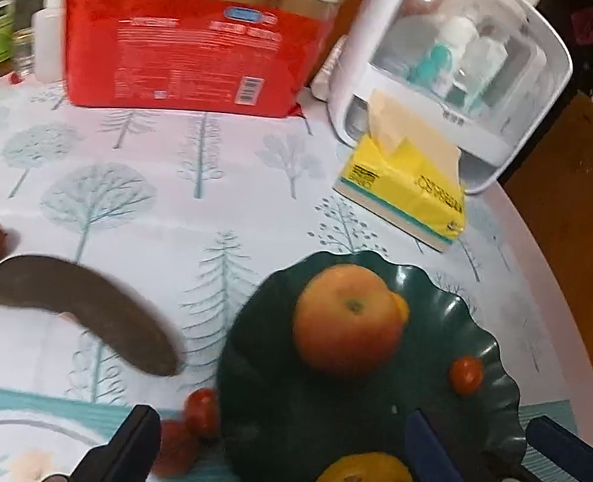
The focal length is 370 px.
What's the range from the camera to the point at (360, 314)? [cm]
It's roughly 19.6 centimeters from the lens.

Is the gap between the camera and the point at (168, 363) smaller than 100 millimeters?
No.

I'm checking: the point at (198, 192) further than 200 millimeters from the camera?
Yes.

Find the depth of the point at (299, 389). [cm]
21.3 centimeters, roughly.

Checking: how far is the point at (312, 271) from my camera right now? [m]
Approximately 0.258 meters.

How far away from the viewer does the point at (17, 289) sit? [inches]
About 6.9 inches from the camera.

